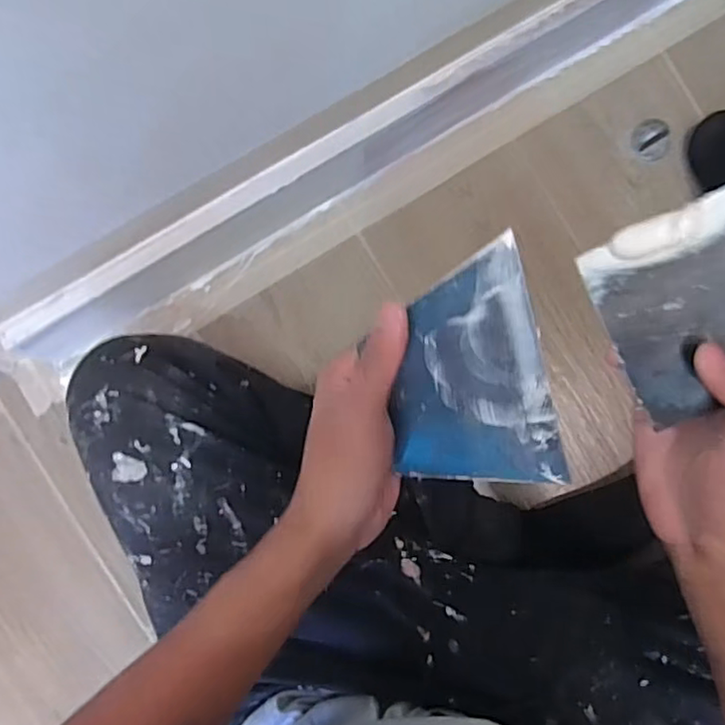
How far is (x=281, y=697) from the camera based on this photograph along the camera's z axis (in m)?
0.475

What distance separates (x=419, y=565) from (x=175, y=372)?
26.1cm

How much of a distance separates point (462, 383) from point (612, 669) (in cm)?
28.7

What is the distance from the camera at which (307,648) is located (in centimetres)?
48.7

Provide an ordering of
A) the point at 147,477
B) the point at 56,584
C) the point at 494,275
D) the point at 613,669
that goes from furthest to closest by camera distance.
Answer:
the point at 56,584 → the point at 147,477 → the point at 613,669 → the point at 494,275

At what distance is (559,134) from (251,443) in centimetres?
46.5

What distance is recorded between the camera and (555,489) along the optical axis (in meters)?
0.635

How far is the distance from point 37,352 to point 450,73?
1.558ft

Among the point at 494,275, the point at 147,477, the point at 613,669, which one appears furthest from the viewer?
the point at 147,477

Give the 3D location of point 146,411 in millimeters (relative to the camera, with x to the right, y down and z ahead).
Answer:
(-170, 41, 530)

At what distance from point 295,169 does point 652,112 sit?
39.2 centimetres

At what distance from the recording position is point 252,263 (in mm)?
691

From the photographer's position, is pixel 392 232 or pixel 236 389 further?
pixel 392 232

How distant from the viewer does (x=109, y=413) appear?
53.4 centimetres

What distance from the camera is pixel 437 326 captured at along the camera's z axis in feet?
1.126

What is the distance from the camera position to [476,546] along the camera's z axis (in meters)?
0.542

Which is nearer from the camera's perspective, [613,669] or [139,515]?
[613,669]

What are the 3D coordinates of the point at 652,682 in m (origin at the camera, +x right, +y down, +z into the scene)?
(0.229, 0.253, 0.438)

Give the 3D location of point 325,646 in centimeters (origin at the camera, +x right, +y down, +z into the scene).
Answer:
(-2.8, 22.8, 48.5)

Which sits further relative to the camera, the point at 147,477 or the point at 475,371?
the point at 147,477

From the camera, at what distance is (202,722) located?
33.9 centimetres

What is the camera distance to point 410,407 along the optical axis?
0.349 m

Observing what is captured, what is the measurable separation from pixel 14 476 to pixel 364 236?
1.417 feet
